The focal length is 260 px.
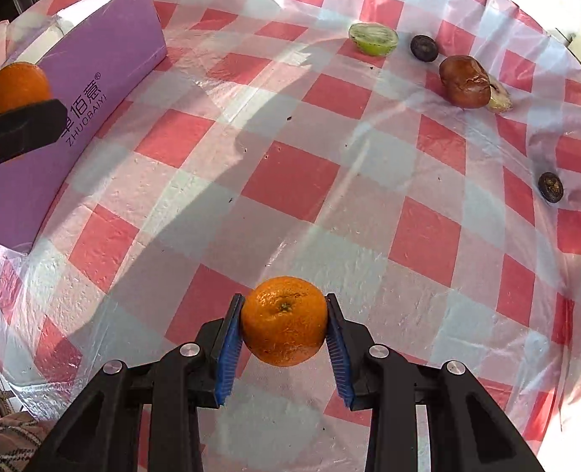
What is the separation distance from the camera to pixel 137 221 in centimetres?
17.2

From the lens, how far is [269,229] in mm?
173

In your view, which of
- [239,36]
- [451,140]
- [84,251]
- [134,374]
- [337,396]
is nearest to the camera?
[134,374]

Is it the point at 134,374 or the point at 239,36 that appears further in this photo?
the point at 239,36

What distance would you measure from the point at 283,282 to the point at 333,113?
0.17 metres

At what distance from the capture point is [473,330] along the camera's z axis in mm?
154

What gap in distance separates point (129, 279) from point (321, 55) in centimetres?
29.8

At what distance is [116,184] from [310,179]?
16.1 cm

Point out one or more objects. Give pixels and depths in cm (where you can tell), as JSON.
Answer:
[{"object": "purple box", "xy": [71, 118]}, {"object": "smaller orange", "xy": [285, 321], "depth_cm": 9.2}, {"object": "pale cut fruit", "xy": [499, 99]}, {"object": "brown fruit", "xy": [463, 82], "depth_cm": 19.5}, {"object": "table", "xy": [325, 169], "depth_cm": 19.2}]

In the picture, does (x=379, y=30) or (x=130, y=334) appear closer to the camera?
(x=130, y=334)

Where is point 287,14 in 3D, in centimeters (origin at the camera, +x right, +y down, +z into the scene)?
(-0.2, -33.1, 28.5)

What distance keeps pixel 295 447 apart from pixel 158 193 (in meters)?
0.20

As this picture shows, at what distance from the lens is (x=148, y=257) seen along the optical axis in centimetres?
16.3

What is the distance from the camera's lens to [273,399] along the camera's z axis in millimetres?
137

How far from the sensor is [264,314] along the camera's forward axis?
0.09 metres

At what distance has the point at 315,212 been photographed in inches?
7.05

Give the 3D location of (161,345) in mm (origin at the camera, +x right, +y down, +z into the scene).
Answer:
(-84, 71, 144)

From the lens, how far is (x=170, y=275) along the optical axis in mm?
160
